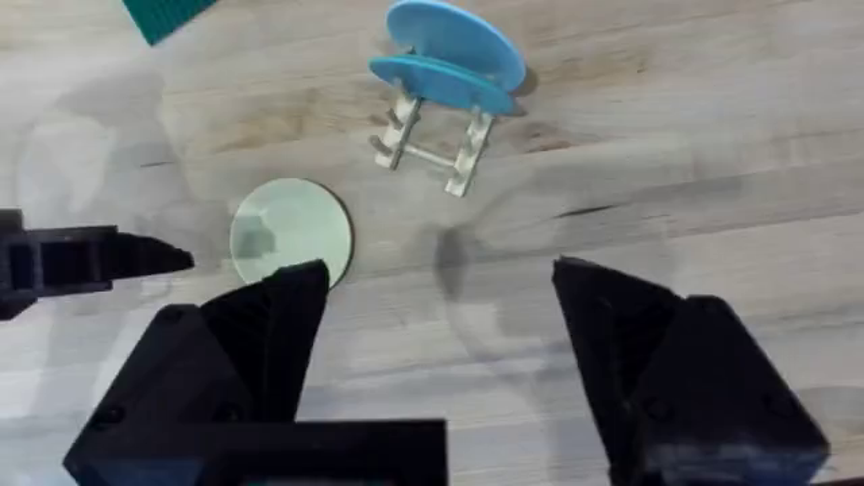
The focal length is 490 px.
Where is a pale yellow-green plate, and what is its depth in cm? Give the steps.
Position in the image: (292, 223)
Edge pixels: (231, 229), (351, 234)
Size in the image = √((351 - 231)² + (234 - 229)²) = 120 px
Real size ≈ 11.5 cm
Distance from the camera = focal length · real size / size in the image = 490 · 11.5 / 120 = 47.0 cm
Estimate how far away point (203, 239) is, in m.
0.470
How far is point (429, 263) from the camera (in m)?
0.447
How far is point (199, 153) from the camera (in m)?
0.470
